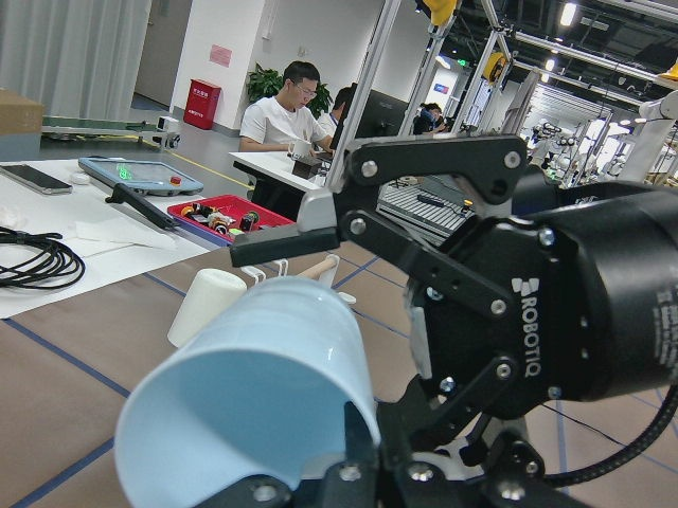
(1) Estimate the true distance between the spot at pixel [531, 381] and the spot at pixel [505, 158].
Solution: 8cm
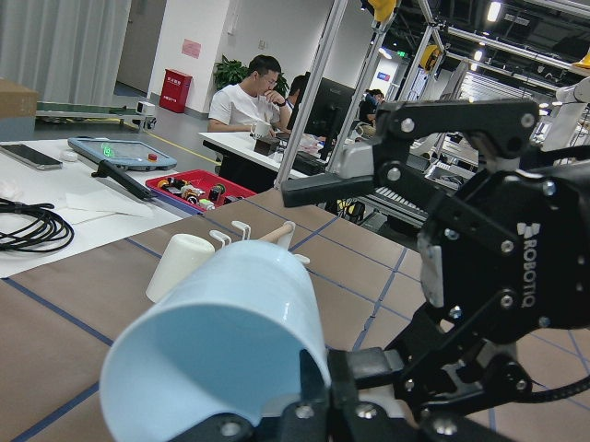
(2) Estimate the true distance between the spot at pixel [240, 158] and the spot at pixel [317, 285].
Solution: 141cm
